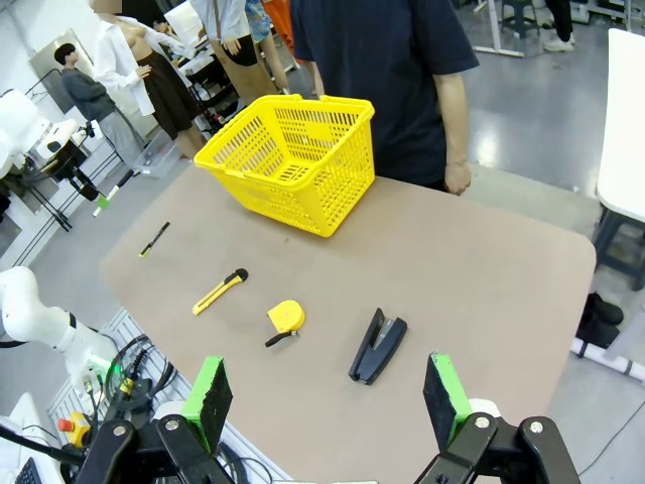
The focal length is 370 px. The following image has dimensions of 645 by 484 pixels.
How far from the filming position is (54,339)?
2.472 feet

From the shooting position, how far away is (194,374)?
65.2cm

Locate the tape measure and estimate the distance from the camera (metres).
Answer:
(285, 317), 0.638 metres

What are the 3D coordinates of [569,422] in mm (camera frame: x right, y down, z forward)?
(948, 659, 1059)

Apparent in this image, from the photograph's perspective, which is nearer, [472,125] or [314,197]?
[314,197]

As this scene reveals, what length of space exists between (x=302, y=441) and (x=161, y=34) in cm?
254.9

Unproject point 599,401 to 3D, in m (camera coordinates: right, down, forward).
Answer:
(1.087, 0.592, 1.049)

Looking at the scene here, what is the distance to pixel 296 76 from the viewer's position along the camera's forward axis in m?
3.45

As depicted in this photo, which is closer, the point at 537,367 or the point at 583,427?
the point at 537,367

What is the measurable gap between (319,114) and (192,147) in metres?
1.99

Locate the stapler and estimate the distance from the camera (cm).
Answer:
(378, 346), 53.6 cm

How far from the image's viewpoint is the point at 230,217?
2.993ft

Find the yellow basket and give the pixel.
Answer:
[292,151]

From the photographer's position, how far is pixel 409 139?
875 millimetres

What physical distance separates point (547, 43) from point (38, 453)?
14.076ft

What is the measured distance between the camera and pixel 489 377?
1.556 ft

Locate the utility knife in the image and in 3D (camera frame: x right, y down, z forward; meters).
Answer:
(220, 291), at (-0.218, 0.086, 0.749)

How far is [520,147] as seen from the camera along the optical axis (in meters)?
1.99

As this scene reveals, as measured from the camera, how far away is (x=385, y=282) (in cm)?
63.9

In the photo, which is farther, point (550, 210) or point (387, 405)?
point (550, 210)

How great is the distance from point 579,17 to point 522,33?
1.19m
